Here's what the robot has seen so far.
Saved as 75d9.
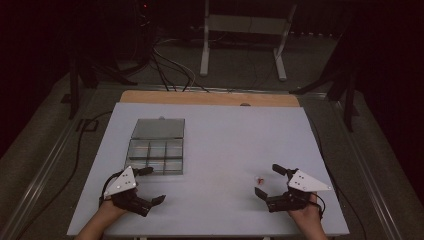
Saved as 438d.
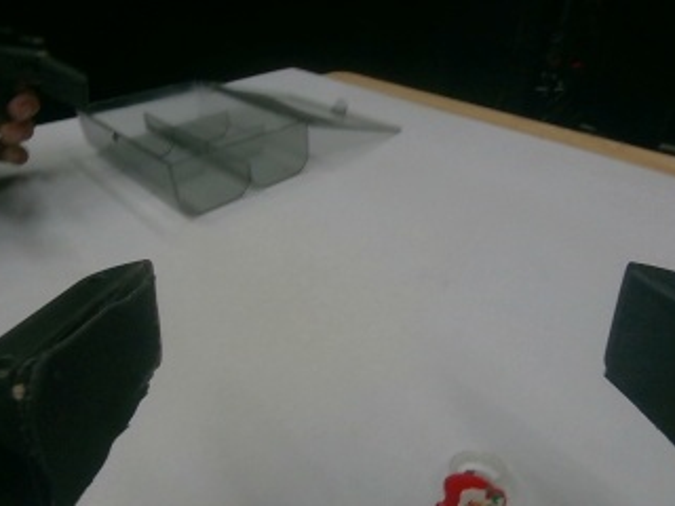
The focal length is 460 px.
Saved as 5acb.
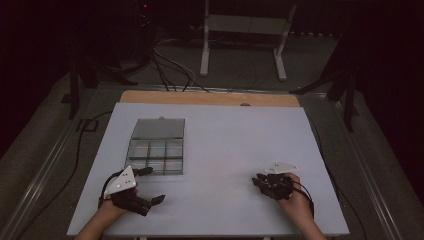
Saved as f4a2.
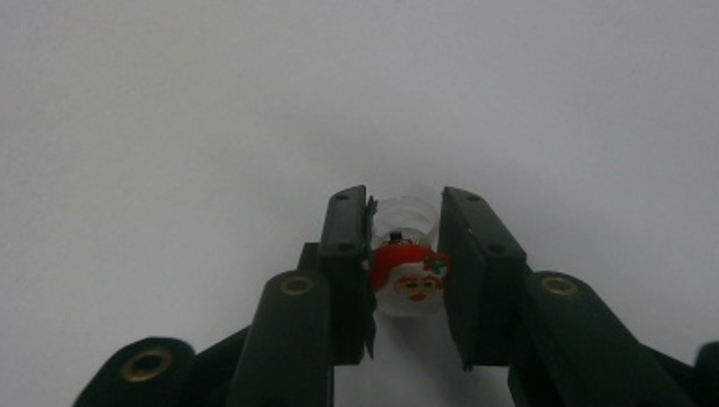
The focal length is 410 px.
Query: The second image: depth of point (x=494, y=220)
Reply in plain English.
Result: Point (x=494, y=220) lies at roughly 12.7 inches from the camera.
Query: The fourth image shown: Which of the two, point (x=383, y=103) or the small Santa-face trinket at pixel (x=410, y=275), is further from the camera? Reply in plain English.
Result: Between point (x=383, y=103) and the small Santa-face trinket at pixel (x=410, y=275), the more distant from the lens is point (x=383, y=103).
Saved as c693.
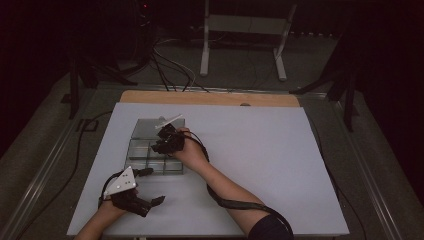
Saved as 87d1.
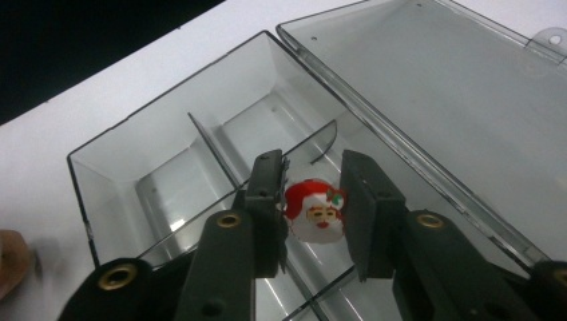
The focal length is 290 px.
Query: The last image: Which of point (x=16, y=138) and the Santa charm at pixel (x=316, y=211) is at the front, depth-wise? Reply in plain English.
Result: The nearer to the camera, of point (x=16, y=138) and the Santa charm at pixel (x=316, y=211), is the Santa charm at pixel (x=316, y=211).
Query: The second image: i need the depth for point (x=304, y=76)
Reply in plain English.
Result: Relative to the camera, point (x=304, y=76) sits at a depth of 25.3 inches.
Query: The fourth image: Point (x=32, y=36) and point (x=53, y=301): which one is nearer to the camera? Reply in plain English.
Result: Of point (x=32, y=36) and point (x=53, y=301), the one in front from the camera's view is point (x=53, y=301).
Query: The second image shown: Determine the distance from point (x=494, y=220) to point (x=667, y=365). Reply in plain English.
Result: Straight-line distance, point (x=494, y=220) to point (x=667, y=365): 10.1 inches.
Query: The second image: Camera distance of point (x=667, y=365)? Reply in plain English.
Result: The distance between the camera and point (x=667, y=365) comes out to 3.0 inches.
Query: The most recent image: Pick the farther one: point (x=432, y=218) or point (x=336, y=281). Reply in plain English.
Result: Of the pair point (x=432, y=218) and point (x=336, y=281), the one farther out is point (x=336, y=281).
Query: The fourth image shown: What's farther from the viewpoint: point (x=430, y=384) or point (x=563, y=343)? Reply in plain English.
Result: Checking point (x=430, y=384) against point (x=563, y=343), the farther from the camera turns out to be point (x=430, y=384).
